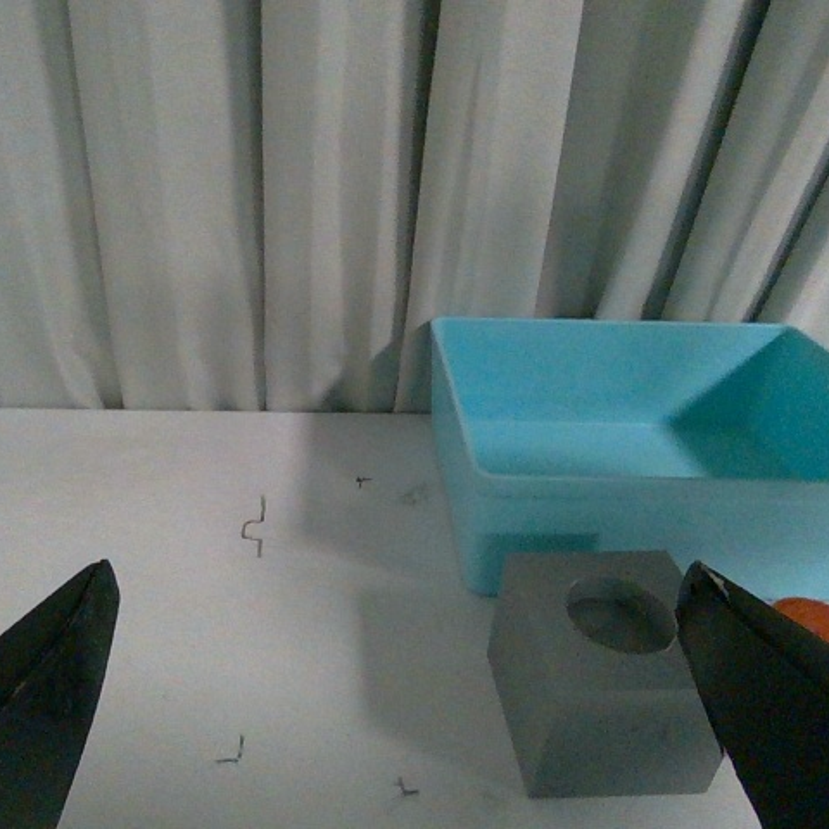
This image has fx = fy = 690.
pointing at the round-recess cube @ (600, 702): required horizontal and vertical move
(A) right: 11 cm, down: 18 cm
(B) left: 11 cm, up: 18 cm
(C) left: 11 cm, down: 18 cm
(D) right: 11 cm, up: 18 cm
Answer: A
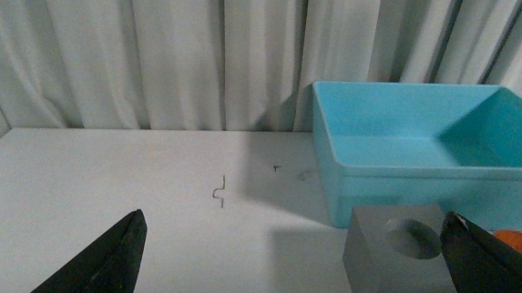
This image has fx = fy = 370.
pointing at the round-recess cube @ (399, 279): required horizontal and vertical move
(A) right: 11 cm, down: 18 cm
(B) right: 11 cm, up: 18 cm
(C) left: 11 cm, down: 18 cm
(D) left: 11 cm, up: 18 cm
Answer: A
